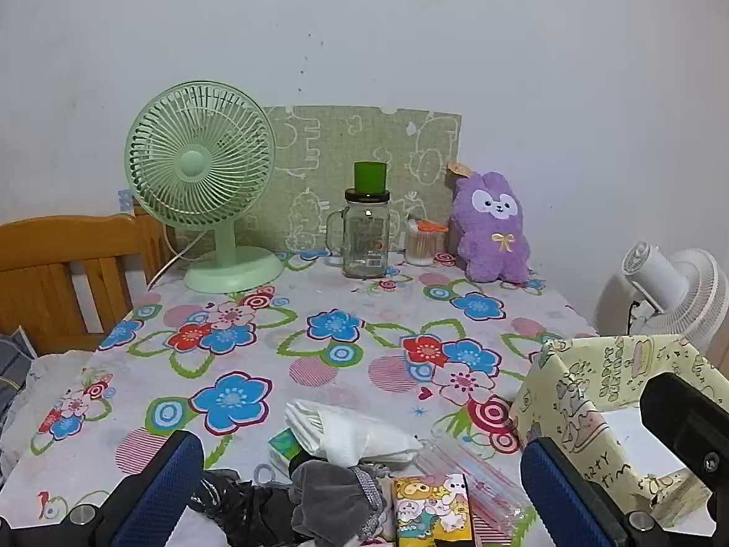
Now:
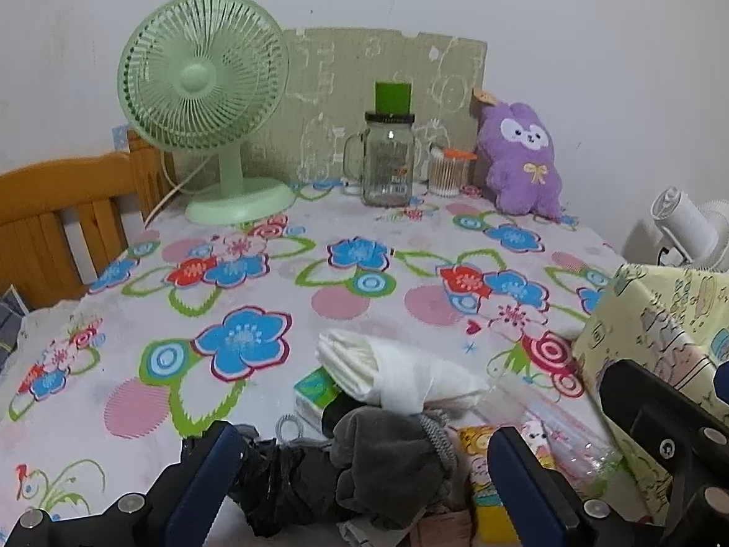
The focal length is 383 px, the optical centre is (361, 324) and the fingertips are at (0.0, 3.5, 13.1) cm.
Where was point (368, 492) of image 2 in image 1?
[312, 521]
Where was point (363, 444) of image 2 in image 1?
[309, 486]
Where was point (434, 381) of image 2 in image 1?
[369, 442]
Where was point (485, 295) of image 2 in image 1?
[440, 364]
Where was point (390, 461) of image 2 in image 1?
[328, 499]
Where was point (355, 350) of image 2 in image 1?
[309, 417]
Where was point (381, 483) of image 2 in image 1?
[321, 515]
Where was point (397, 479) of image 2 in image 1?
[333, 512]
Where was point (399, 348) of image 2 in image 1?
[343, 416]
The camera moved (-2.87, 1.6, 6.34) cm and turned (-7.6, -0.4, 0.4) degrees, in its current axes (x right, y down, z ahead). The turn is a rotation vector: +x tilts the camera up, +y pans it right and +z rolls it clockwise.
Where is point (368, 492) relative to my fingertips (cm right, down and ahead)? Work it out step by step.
In image 1: (312, 521)
Lens distortion: too large to triangulate
Depth by eye ≈ 14.8 cm
Right of the camera ≈ 0.3 cm
Down from the camera ≈ 6.9 cm
Offset = (right, down, depth) - fingertips = (0.3, 6.9, 14.8) - (0.0, 3.5, 13.1) = (0.3, 3.4, 1.7) cm
Would the fingertips close on that exact spot? no
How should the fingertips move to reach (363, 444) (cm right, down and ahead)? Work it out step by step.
In image 1: (309, 486)
Lens distortion: too large to triangulate
Depth by eye ≈ 15.3 cm
Right of the camera ≈ 0.1 cm
Down from the camera ≈ 5.0 cm
Offset = (right, down, depth) - fingertips = (0.1, 5.0, 15.3) - (0.0, 3.5, 13.1) = (0.1, 1.5, 2.2) cm
Would the fingertips close on that exact spot? no
